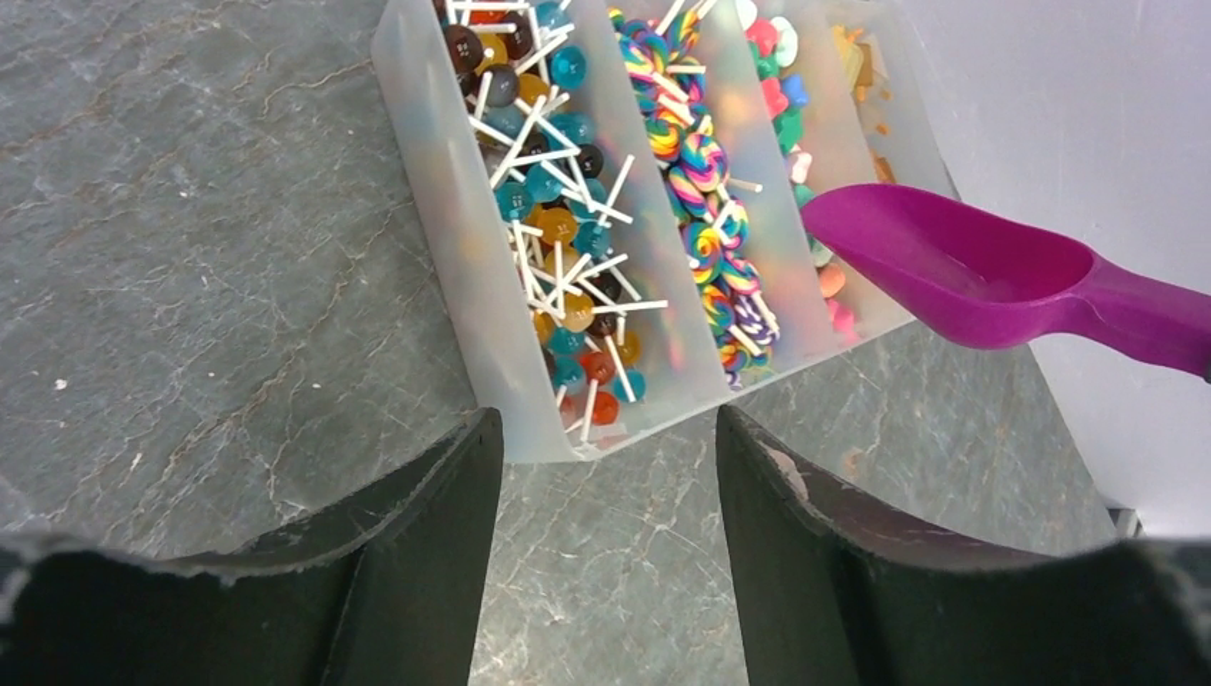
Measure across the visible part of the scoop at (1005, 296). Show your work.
True size ~ 5.5 cm
Edges: (988, 349), (1029, 225)
Apparent size = sqrt((1029 - 988)**2 + (349 - 225)**2) = 131 px
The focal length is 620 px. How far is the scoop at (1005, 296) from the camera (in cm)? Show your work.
Distance = focal length * true size / apparent size = 620 * 5.5 / 131 = 26.0 cm
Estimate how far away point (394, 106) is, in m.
0.220
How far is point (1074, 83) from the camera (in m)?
0.435
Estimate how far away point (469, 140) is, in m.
0.184
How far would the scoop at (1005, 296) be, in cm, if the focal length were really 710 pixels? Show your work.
Distance = focal length * true size / apparent size = 710 * 5.5 / 131 = 29.8 cm
